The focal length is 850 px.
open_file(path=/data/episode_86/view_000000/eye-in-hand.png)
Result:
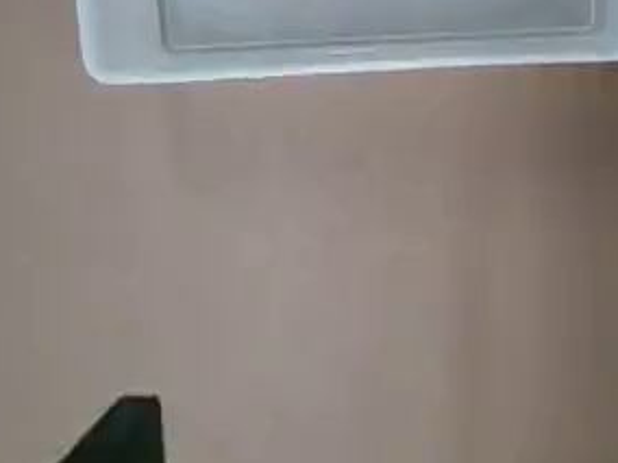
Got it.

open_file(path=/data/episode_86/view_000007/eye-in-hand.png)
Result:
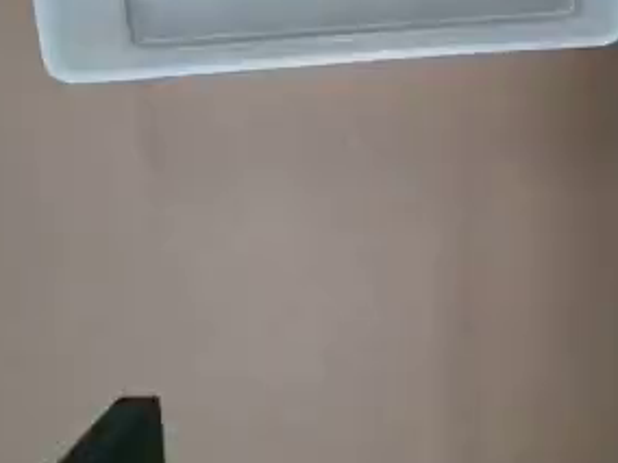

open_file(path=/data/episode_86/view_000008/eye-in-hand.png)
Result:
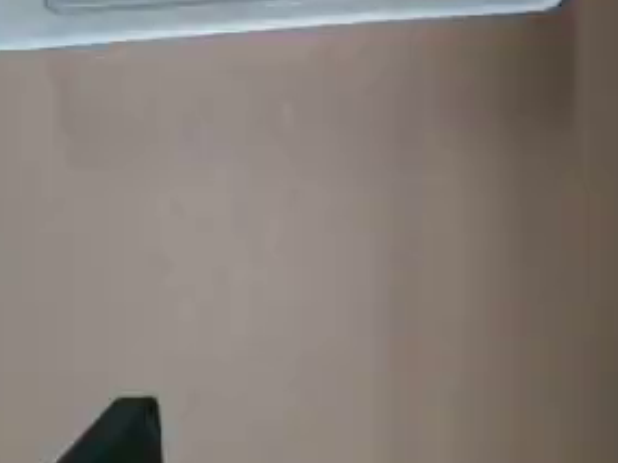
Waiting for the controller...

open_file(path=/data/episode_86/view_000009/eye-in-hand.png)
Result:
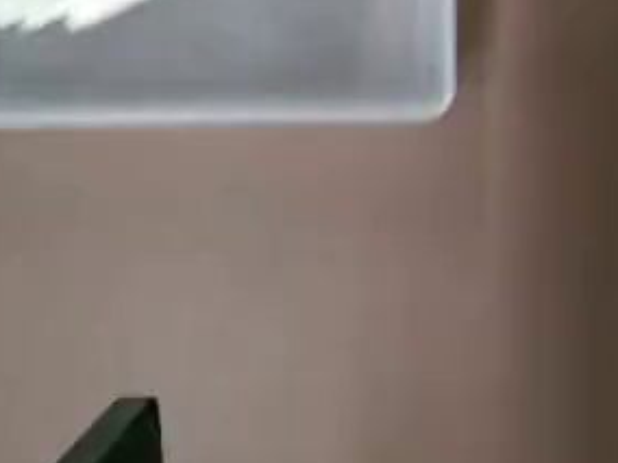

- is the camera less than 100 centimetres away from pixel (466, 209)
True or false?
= true
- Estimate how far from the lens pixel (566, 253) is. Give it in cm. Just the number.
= 56.4
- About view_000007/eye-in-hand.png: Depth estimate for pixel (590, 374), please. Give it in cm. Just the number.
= 58.4
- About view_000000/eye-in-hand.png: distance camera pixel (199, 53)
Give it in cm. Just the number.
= 57.7
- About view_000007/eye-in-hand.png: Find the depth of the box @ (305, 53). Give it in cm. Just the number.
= 47.7
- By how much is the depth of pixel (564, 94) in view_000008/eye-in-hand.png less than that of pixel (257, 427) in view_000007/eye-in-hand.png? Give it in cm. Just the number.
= 9.8
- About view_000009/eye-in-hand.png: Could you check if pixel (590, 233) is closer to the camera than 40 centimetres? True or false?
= false
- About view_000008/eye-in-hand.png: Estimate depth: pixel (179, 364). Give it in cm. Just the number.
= 61.1
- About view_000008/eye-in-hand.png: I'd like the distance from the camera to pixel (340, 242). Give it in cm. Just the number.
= 57.6
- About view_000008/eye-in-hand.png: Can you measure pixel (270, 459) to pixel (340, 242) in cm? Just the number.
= 16.7
